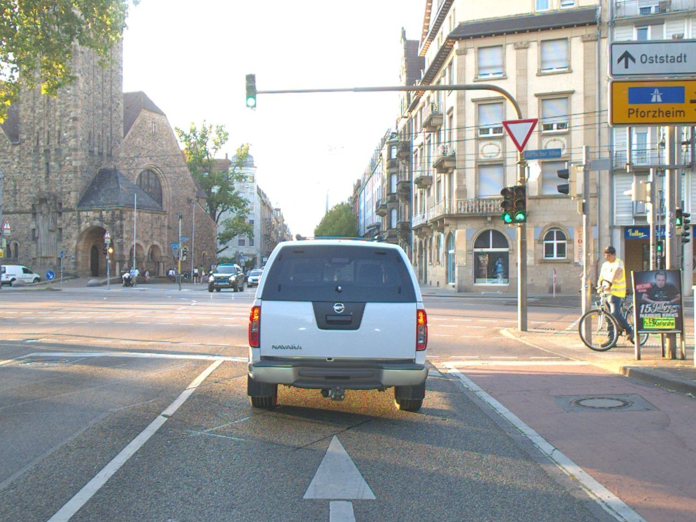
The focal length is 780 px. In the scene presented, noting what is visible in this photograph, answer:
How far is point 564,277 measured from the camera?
4709 centimetres

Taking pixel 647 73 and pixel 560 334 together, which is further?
pixel 560 334

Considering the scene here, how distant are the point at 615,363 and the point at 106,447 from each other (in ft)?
23.9

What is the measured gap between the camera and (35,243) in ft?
250

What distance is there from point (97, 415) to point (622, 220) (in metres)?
42.6

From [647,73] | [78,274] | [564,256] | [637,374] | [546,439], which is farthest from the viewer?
[78,274]

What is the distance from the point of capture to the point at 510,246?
1903 inches

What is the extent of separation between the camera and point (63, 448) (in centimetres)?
654

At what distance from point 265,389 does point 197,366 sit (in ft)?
12.8

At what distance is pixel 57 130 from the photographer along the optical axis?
75.7m

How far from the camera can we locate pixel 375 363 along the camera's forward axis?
7.33m

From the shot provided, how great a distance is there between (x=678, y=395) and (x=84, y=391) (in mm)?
6922

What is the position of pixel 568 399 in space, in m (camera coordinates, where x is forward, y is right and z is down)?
(8.82, 2.48, 1.49)

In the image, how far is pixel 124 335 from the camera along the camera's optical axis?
16932 millimetres

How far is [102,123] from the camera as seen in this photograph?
78.1 m

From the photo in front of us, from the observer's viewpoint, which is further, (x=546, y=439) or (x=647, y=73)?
(x=647, y=73)

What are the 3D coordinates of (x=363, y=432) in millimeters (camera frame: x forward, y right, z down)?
(7246, 140, 1519)

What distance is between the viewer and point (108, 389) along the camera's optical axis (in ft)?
31.0

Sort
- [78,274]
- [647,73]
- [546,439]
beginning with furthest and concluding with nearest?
1. [78,274]
2. [647,73]
3. [546,439]

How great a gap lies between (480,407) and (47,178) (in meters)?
74.7

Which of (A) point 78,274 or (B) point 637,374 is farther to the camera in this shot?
(A) point 78,274

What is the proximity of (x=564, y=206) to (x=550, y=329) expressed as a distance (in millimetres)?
30545

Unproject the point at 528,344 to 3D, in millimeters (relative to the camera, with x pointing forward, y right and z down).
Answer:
(14962, 3460, 1520)
